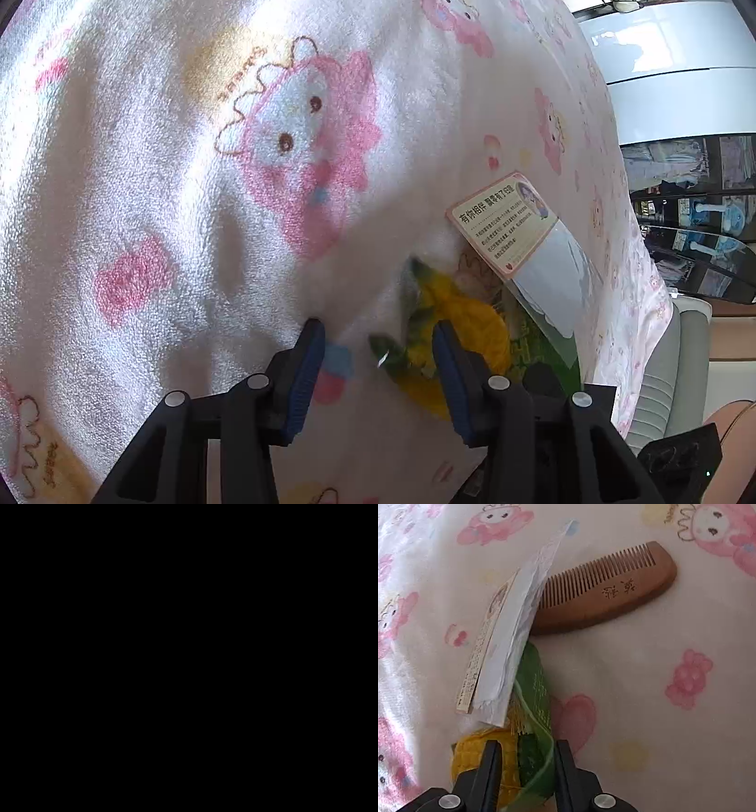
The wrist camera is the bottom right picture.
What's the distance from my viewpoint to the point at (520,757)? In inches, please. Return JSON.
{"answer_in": 4.8}

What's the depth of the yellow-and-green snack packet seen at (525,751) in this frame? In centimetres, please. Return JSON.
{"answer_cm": 12.3}

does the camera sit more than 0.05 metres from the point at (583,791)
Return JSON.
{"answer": true}

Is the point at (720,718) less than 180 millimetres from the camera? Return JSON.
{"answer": true}

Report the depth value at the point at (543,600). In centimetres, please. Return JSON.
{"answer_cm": 19.2}

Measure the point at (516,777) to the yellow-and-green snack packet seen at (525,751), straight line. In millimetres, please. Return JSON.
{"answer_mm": 13}

